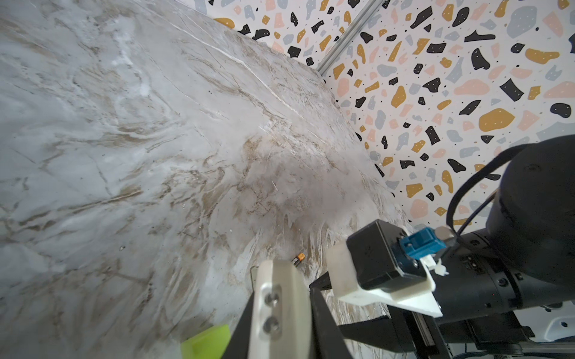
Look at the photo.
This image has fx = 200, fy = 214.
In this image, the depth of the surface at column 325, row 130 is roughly 55.5cm.
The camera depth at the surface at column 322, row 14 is 61.9cm.
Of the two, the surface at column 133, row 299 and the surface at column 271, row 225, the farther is the surface at column 271, row 225.
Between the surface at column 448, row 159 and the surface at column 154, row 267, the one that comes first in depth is the surface at column 154, row 267.
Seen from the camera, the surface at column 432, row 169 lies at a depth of 64.4cm.
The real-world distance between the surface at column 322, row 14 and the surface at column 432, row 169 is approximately 56.9cm.
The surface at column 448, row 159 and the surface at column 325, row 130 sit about 39.8cm from each other.
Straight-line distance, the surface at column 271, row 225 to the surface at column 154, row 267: 14.5cm.
